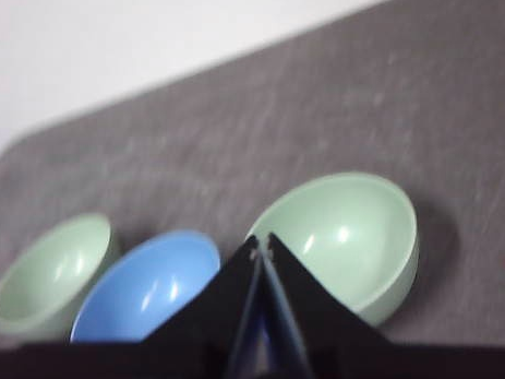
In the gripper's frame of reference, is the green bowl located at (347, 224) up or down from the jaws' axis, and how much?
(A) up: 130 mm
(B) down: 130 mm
(B)
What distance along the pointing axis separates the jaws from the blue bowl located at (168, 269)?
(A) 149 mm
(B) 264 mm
(B)
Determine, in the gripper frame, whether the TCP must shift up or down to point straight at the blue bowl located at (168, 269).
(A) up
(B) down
(B)
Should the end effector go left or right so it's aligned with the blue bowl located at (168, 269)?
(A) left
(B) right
(A)
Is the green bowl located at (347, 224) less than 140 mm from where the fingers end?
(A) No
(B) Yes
(A)
